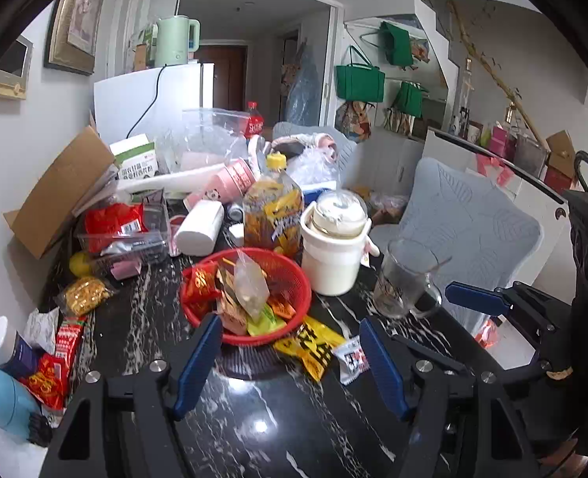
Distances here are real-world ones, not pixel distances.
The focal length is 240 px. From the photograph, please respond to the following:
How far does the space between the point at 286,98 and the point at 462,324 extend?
2.338 m

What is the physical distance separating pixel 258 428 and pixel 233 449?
3.9 centimetres

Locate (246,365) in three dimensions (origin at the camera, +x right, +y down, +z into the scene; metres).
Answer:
(-0.061, 0.163, 0.277)

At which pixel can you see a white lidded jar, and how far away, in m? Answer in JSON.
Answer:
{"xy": [335, 248], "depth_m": 0.311}

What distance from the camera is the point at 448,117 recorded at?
1.470 m

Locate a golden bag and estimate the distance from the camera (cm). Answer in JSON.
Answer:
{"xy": [83, 297], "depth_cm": 28.9}

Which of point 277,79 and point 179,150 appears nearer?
point 179,150

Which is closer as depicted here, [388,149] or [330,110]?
[330,110]

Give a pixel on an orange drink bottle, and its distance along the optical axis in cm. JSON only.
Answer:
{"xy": [272, 212], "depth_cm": 36.3}

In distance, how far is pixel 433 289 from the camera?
30.0cm

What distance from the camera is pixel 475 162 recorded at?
118.3 centimetres

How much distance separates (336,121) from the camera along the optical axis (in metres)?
1.901

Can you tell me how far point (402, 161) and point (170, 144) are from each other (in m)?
1.890

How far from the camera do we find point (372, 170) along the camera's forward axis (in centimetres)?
225.7

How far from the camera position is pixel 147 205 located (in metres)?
0.472

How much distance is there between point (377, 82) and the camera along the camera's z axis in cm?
164.4

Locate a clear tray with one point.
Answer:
[127, 239]

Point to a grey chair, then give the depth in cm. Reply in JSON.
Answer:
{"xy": [470, 224], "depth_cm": 54.9}

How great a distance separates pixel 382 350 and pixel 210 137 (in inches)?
25.04

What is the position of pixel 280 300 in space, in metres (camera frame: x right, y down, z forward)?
(-0.021, 0.091, 0.349)

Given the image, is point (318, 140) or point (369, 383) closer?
point (369, 383)

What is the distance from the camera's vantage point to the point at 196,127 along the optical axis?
54.3 cm

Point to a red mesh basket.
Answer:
(289, 269)
